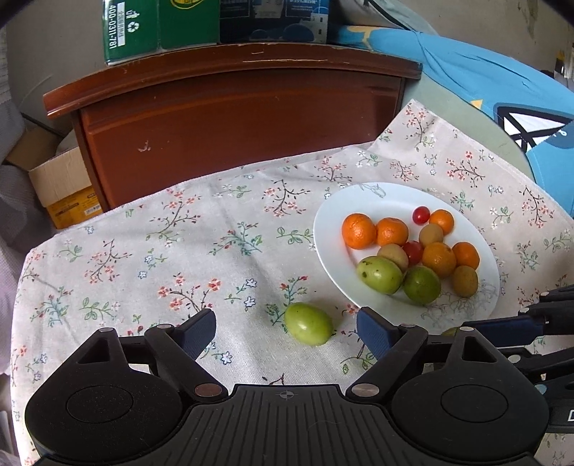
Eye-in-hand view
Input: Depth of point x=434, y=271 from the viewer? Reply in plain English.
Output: The range from the camera to point x=434, y=271 is 0.214m.
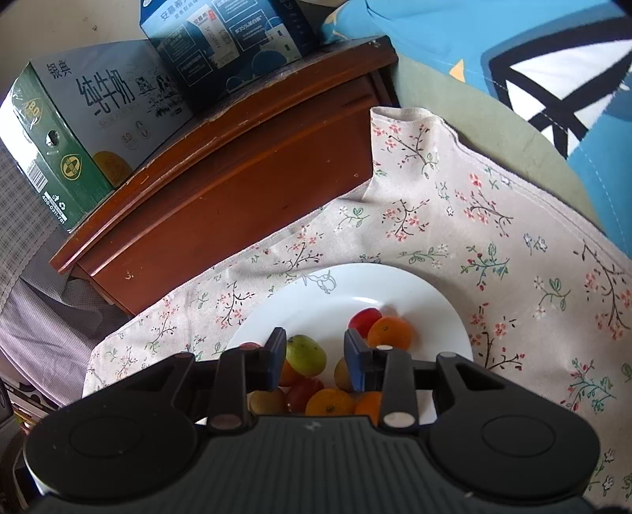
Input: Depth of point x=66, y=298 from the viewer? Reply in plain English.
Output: The range from the camera to point x=66, y=298 is 0.437m.
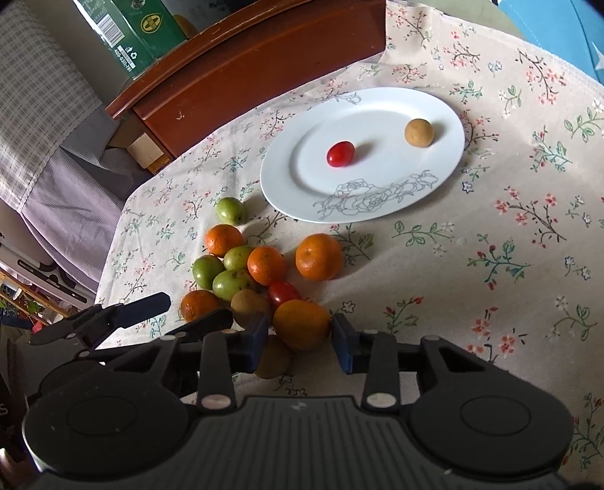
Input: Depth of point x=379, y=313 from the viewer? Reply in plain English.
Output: The range from the camera to point x=379, y=313 is 0.167m.
